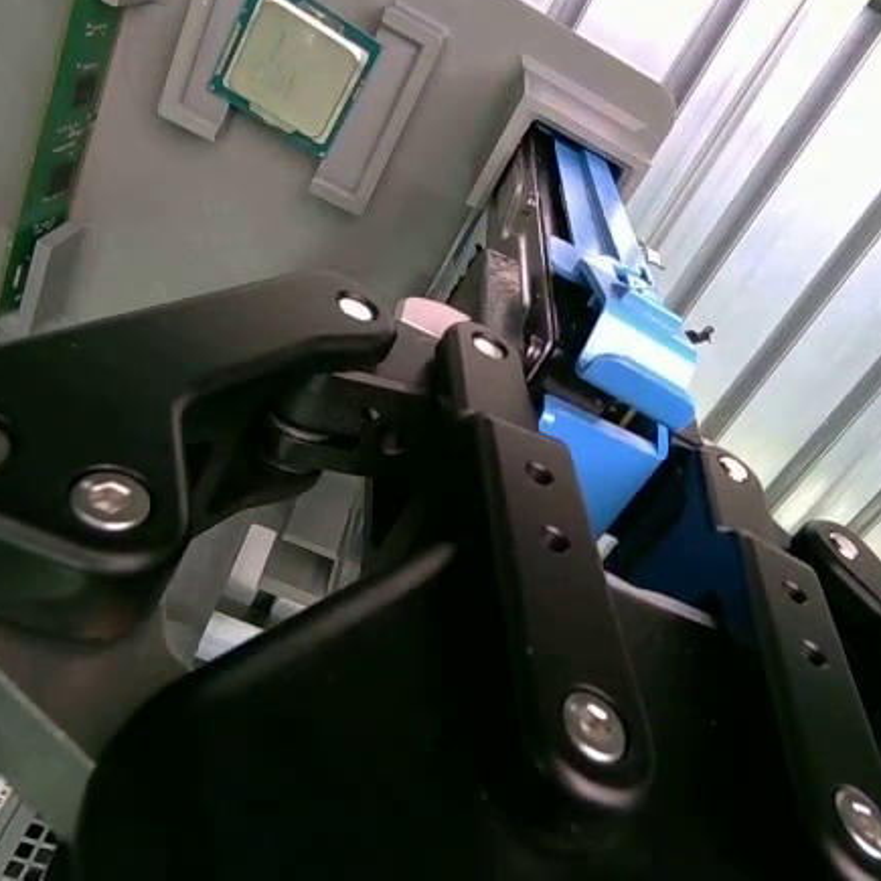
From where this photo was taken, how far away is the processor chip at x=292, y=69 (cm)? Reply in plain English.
The camera is separated from the processor chip at x=292, y=69 by 22.2 cm.
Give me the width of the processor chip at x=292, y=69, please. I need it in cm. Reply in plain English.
From the image, the width of the processor chip at x=292, y=69 is estimated at 3.6 cm.
